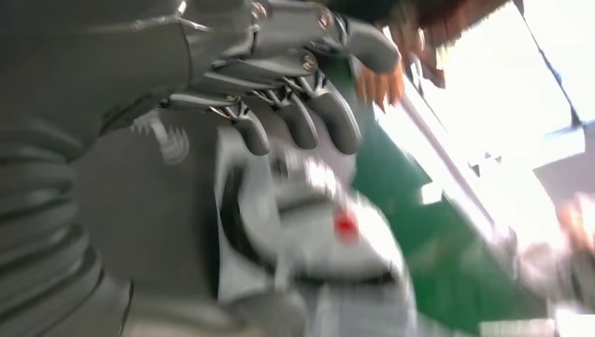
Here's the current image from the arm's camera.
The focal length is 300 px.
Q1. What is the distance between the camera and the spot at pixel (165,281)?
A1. 218 mm

